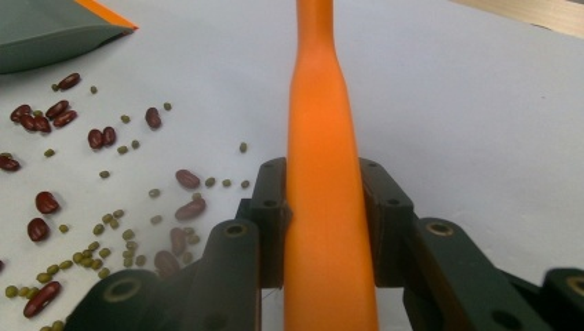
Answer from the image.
[request] Please tell me the depth of the handle near <320, 138> as seen from the camera.
A. 6cm B. 9cm C. 12cm D. 4cm
[reply] B
[request] Please tell me the depth of the surface at <112, 57> as seen from the camera.
A. 7cm B. 13cm C. 24cm
[reply] C
[request] Please tell me the depth of the surface at <273, 142> as seen from the camera.
A. 7cm B. 11cm C. 30cm D. 18cm
[reply] D
